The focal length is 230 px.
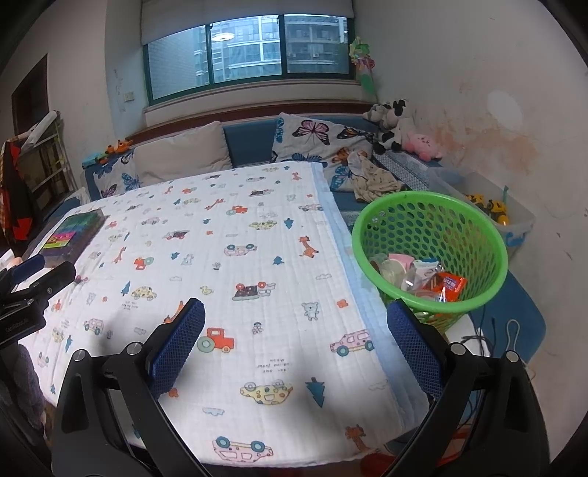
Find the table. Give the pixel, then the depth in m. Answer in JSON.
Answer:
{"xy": [257, 228], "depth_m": 0.401}

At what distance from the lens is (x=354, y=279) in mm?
291

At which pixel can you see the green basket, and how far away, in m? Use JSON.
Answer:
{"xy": [401, 206], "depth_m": 0.412}

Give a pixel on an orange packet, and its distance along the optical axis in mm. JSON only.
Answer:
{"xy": [450, 284], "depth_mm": 323}

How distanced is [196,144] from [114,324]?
1.140 meters

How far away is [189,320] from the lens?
8.5 centimetres

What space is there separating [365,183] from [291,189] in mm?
702

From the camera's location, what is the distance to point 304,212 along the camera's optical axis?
432mm

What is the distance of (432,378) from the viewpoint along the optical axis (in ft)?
0.180

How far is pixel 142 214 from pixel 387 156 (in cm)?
125.2

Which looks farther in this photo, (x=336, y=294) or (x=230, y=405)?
(x=336, y=294)

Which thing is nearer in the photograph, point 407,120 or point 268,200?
point 268,200

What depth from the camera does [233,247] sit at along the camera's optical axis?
1.180ft

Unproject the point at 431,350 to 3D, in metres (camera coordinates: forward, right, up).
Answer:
(0.061, 0.047, -0.039)

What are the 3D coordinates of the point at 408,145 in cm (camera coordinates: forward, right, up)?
(107.1, 62.5, 50.9)

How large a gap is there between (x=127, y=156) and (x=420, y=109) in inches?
72.86

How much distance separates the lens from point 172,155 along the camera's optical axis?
1.101 m

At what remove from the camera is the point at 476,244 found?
325mm

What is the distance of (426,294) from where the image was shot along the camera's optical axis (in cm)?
36.0

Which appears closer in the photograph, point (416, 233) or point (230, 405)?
point (230, 405)
